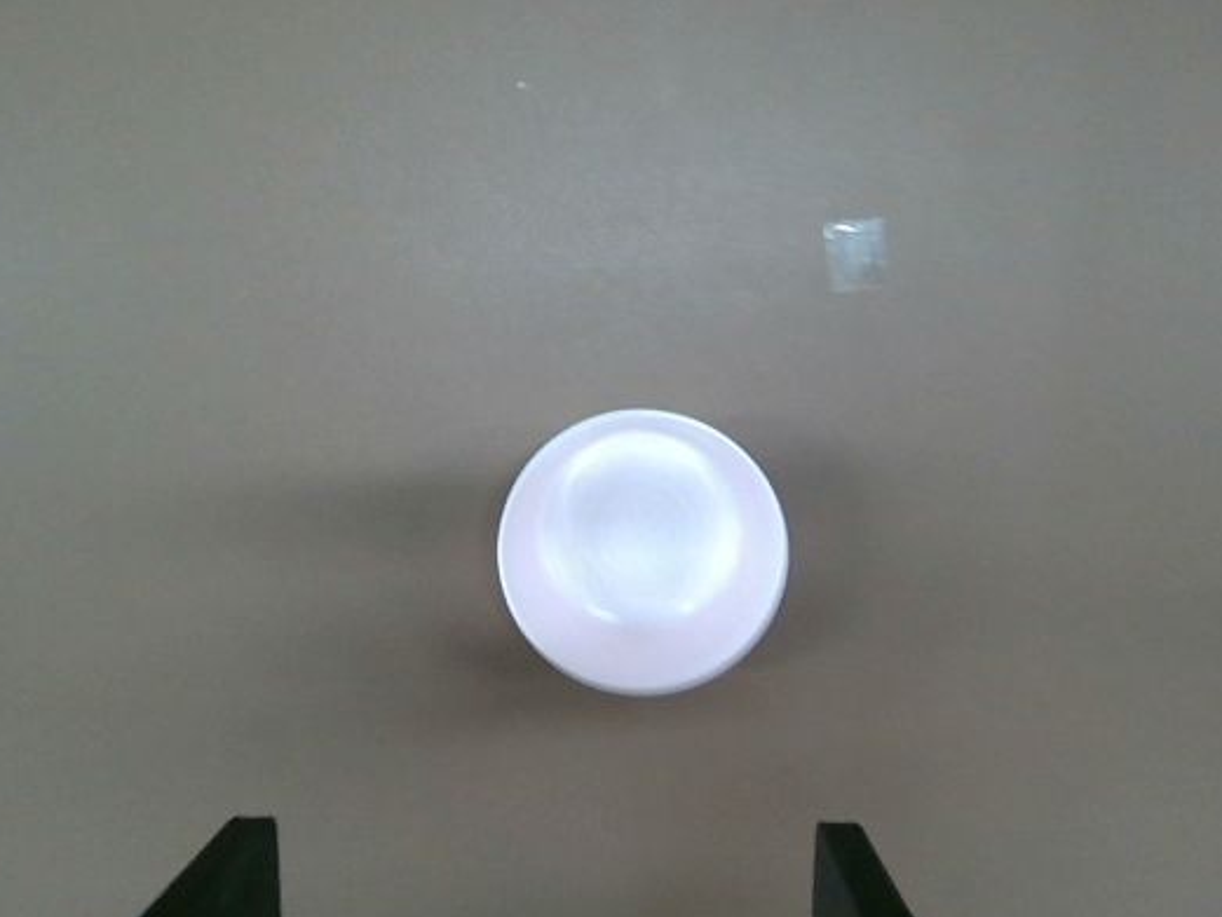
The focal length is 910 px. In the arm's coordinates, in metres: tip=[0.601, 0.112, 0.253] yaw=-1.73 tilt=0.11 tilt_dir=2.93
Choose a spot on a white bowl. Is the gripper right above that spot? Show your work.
White bowl: at (643, 533)
Spot straight below the gripper: (588, 519)
Gap right in the picture ≈ 0.025 m
Gap up in the picture ≈ -0.007 m
Picture right, in the arm's axes = (cos(yaw), sin(yaw)) = (cos(-1.73), sin(-1.73)) = (-0.159, -0.987)
Picture up, in the arm's axes = (-sin(yaw), cos(yaw)) = (0.987, -0.159)
Move = gap right × picture right + gap up × picture up = 0.025 × (-0.159, -0.987) + (-0.007) × (0.987, -0.159) = (-0.011, -0.024) m
Target = tip + move = (0.601, 0.112) + (-0.011, -0.024) = (0.590, 0.088) m
Length of the move = √((-0.011)² + (-0.024)²) = 0.026 m
Lined up (within 0.02 m)? 0.026 ≥ 0.02, so no
